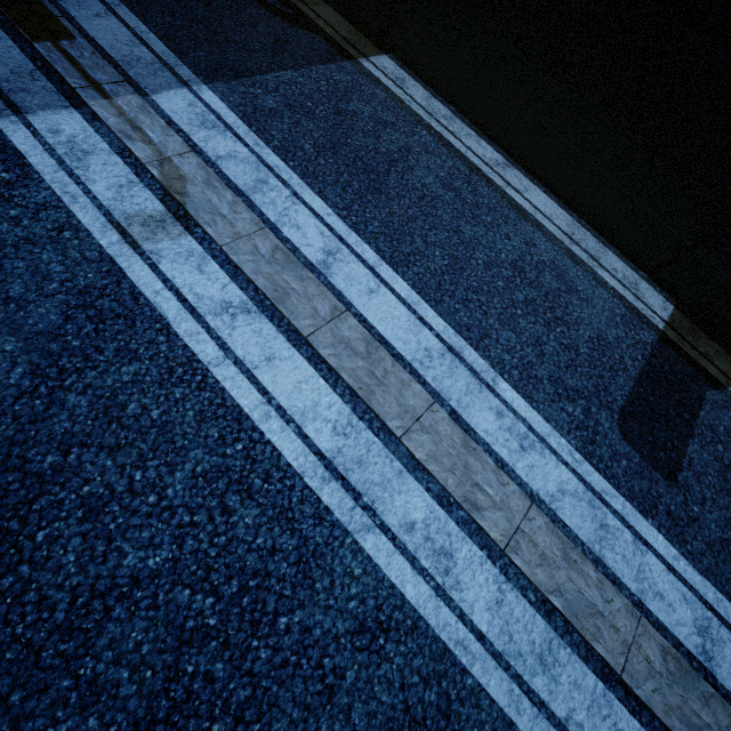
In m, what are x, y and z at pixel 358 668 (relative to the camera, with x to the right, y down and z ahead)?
(-0.05, 2.00, 2.41)

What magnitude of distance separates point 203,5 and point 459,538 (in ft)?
25.6

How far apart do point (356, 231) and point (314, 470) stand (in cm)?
274

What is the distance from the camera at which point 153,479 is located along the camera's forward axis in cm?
255

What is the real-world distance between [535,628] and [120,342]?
3.97 metres

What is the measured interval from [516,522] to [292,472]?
6.52 ft

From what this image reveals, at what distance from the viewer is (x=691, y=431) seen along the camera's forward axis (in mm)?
4391

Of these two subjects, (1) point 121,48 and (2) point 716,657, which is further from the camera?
(1) point 121,48

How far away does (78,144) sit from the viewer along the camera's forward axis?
3.62 m

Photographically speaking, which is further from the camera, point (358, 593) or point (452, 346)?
point (452, 346)

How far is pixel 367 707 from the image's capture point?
234cm

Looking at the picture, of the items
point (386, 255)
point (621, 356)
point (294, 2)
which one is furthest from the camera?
point (294, 2)

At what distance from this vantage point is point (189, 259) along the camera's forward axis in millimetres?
3412

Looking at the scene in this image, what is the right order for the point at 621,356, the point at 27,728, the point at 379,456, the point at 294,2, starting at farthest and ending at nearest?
the point at 294,2, the point at 621,356, the point at 379,456, the point at 27,728

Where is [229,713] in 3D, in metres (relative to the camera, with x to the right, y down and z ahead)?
(-0.80, 2.04, 2.14)

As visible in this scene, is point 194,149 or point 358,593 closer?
point 358,593

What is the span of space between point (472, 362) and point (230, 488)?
260 cm

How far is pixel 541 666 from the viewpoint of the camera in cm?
275

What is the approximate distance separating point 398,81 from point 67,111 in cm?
477

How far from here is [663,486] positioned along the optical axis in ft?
12.7

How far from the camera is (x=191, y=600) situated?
232cm

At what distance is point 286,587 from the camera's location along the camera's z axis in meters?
2.49

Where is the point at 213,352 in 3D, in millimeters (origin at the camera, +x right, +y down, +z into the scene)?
(-1285, -111, 3080)
